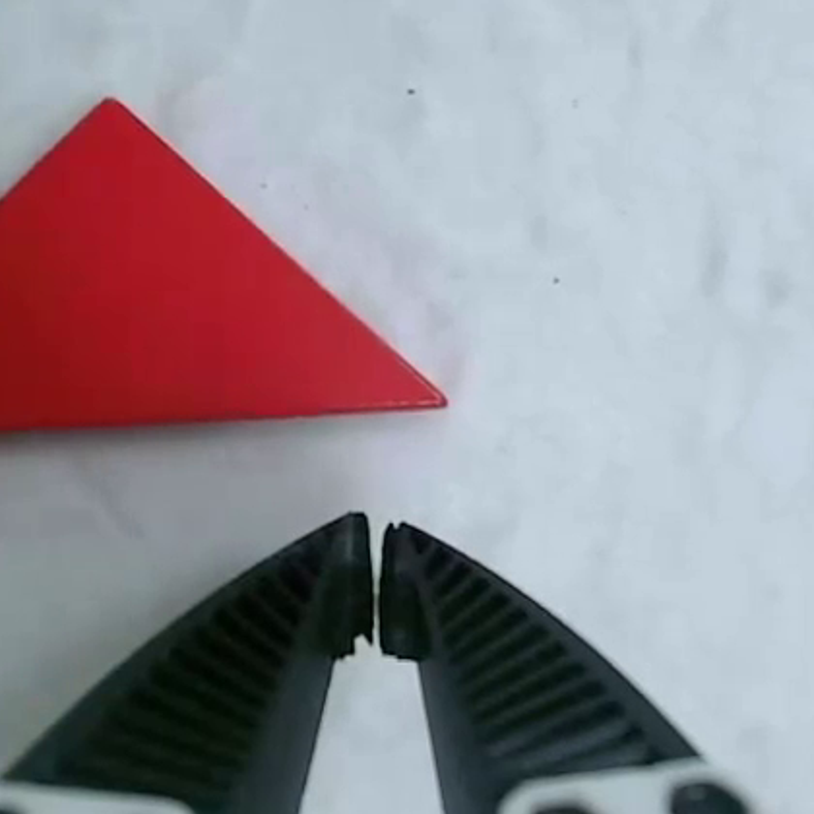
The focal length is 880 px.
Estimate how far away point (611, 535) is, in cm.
14.4
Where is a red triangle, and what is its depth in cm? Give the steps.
Location: (119, 299)
Edge pixels: (129, 109), (149, 425)
Size in pixels = √((149 − 129)² + (425 − 109)²) = 317 px
Physical size ≈ 4.6 cm
Distance = focal length × physical size ÷ size in pixels = 880 × 4.6 ÷ 317 = 12.8 cm
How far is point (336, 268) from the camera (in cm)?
14.0
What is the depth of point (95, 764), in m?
0.08
